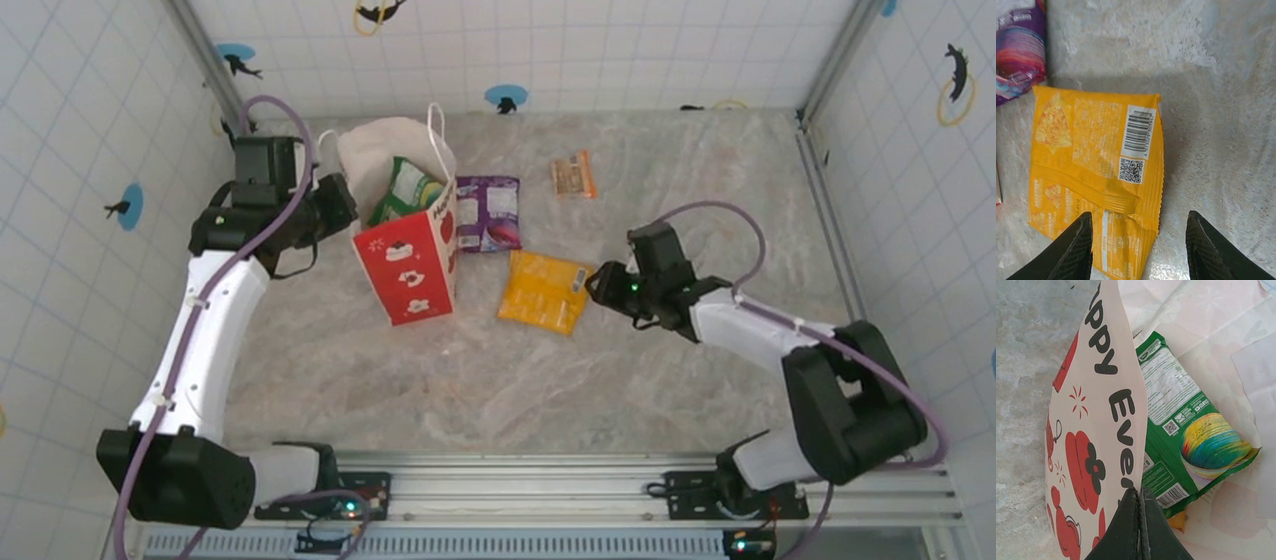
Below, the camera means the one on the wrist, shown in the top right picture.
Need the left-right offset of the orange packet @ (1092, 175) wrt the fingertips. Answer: Looks like 3.1 centimetres left.
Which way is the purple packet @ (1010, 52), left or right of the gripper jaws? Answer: Pretty sure it's left.
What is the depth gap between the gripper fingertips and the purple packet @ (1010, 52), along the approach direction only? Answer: About 15.3 centimetres, forward only.
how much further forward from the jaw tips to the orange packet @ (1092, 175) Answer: 5.5 centimetres or so.
